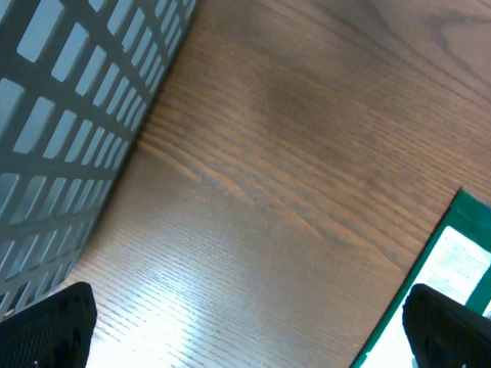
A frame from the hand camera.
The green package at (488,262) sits 12.7 inches from the camera.
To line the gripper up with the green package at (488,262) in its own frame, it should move 9.3 inches to the right and 5.4 inches down.
